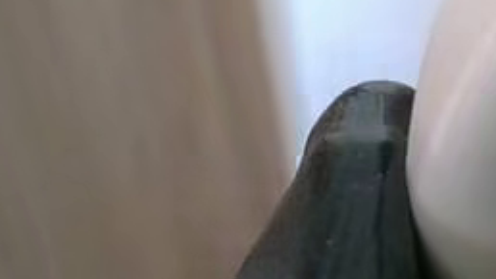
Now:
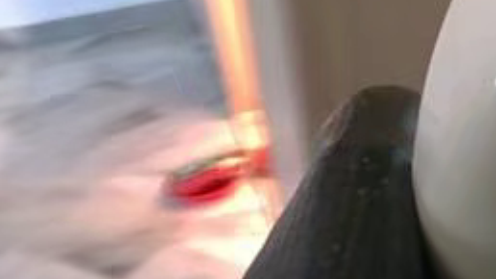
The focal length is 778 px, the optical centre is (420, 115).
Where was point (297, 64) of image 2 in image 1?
out of view
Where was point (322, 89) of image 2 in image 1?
out of view
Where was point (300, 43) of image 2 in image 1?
out of view
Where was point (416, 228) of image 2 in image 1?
on the gripper
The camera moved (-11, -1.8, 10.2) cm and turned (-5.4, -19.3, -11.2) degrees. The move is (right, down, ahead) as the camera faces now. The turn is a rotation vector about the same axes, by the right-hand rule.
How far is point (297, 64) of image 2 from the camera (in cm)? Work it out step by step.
Match in image 1: out of view, so can't triangulate
Estimated depth ≈ 88.2 cm
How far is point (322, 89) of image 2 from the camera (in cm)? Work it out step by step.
Match in image 1: out of view, so can't triangulate
Estimated depth ≈ 90.0 cm
